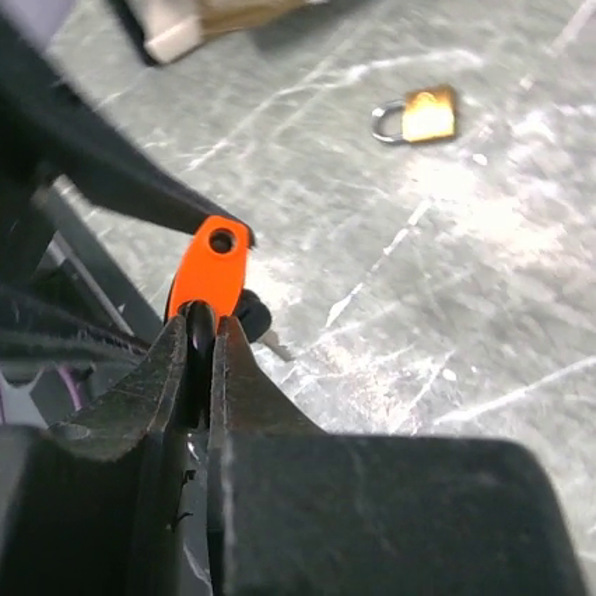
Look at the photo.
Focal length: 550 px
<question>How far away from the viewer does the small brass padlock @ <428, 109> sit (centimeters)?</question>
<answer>37.6 centimeters</answer>
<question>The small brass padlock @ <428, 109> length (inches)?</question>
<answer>2.4 inches</answer>
